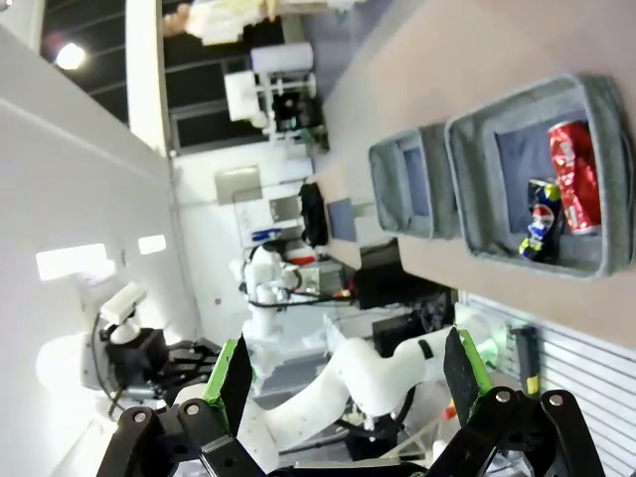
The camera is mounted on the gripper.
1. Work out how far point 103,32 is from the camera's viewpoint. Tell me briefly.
Roughly 4.74 metres.
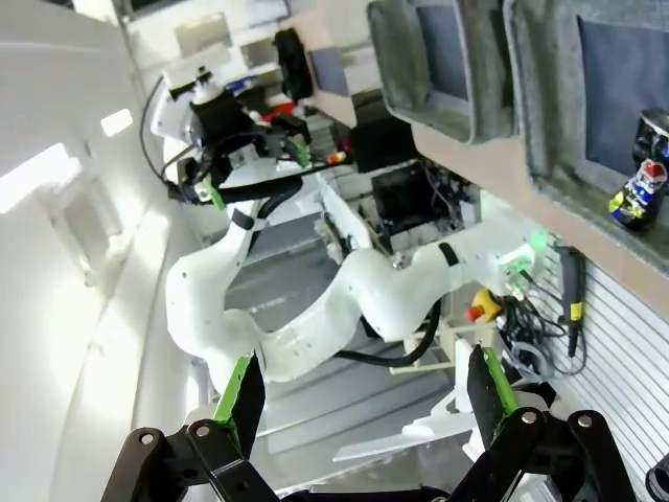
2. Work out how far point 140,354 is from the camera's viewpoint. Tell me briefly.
Roughly 2.62 metres.
